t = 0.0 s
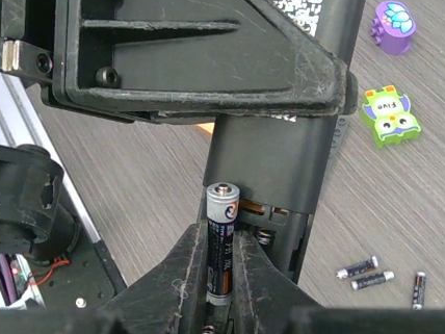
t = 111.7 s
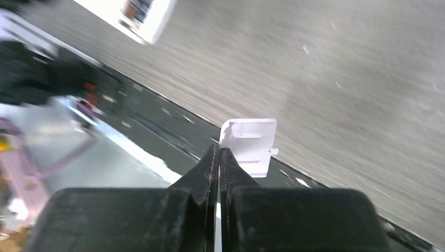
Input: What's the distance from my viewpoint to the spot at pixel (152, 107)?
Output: It's roughly 0.360 meters from the lens.
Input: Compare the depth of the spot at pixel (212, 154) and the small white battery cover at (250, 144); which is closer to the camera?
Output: The spot at pixel (212, 154) is nearer.
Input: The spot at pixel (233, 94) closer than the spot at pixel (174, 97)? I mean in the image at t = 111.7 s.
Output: Yes.
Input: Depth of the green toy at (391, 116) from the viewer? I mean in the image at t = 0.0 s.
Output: Its depth is about 0.510 meters.
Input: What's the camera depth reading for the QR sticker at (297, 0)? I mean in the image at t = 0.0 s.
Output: Roughly 0.135 meters.
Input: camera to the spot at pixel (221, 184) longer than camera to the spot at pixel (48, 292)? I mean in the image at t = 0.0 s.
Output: No.
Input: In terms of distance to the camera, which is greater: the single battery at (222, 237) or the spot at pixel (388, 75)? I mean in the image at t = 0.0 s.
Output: My answer is the spot at pixel (388, 75).
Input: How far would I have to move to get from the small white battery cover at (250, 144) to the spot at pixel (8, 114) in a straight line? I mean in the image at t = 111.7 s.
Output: My estimate is 0.781 meters.
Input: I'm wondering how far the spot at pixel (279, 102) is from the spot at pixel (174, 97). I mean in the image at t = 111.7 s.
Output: ~0.156 meters
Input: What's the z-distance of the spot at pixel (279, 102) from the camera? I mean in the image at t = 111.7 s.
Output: I'd estimate 0.265 meters.
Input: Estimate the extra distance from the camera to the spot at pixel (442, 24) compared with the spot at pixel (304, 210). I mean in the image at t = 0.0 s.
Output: Depth difference is 0.453 meters.
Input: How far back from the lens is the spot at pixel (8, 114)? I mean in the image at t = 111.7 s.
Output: Estimated at 0.626 meters.
